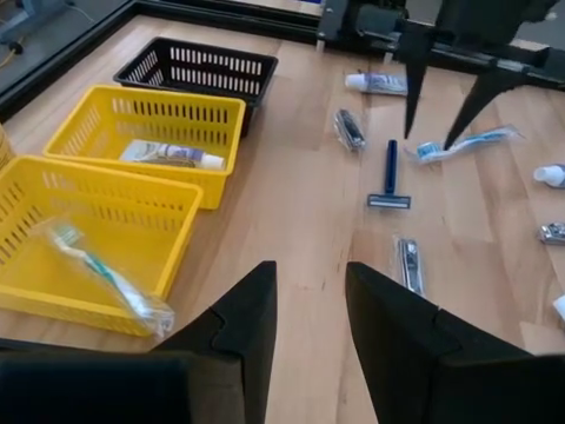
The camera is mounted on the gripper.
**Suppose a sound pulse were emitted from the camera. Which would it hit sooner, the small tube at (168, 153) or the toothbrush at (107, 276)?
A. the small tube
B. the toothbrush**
B.

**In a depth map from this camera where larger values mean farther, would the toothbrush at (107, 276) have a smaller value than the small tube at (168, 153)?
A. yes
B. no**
A.

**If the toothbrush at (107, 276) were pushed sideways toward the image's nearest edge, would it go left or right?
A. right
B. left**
B.

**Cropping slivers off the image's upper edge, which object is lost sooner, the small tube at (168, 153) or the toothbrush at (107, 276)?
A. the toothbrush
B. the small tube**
B.

